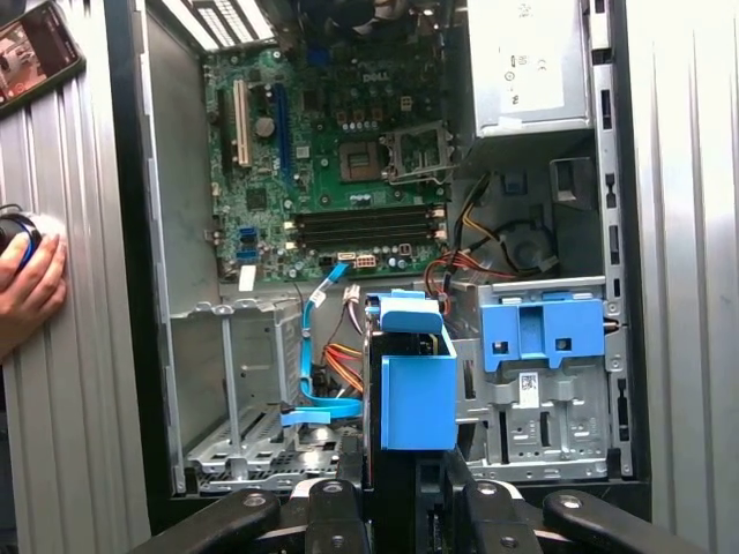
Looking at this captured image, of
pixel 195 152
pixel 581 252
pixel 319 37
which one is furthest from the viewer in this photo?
pixel 195 152

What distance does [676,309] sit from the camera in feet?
1.54

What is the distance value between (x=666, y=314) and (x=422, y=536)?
1.497ft

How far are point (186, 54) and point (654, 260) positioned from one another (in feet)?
1.70

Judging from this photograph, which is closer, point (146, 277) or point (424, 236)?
point (146, 277)

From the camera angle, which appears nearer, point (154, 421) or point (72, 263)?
point (154, 421)

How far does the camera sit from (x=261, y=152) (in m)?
0.47

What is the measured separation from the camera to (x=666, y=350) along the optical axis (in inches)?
18.54

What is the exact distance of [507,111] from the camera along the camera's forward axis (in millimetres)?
319

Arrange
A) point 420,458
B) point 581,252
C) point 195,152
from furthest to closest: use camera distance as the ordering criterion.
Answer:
point 195,152
point 581,252
point 420,458

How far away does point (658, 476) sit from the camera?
1.562ft

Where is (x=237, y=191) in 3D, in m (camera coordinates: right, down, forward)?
(-0.138, -0.096, 0.475)

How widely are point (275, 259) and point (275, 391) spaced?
144mm

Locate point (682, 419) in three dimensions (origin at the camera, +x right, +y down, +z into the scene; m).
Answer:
(0.327, 0.142, 0.472)

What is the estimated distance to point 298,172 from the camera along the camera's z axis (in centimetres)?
47.1

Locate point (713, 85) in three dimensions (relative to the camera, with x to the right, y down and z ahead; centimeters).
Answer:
(35.0, -20.1, 46.0)

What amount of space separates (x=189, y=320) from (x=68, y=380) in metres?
0.28

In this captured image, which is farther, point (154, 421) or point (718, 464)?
point (718, 464)

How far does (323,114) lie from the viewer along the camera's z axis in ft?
1.53

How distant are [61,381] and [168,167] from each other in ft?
0.98

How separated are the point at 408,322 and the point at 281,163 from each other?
38.1cm

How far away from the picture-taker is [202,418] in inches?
16.37

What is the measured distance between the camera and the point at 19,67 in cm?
50.0
